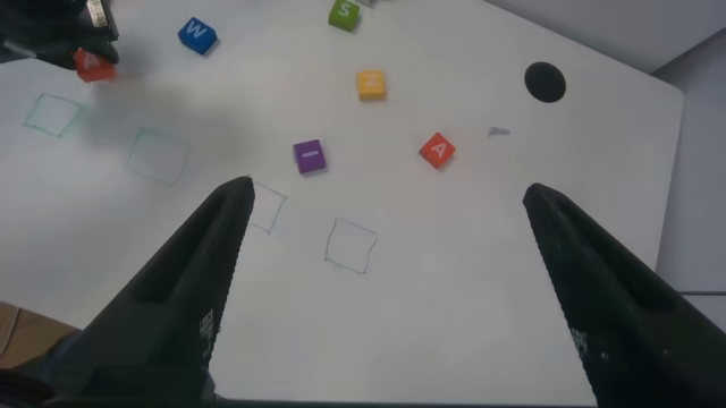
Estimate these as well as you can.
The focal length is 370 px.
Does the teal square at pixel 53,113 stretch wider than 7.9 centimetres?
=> no
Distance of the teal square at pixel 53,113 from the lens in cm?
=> 38.8 centimetres
